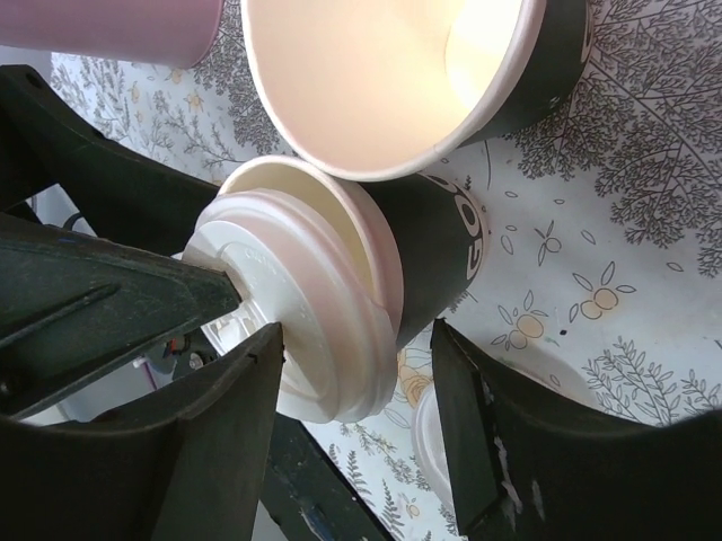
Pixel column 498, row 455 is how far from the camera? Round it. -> 8 centimetres.
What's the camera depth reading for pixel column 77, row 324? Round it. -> 14 centimetres.
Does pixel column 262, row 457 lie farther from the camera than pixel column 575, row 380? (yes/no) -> No.
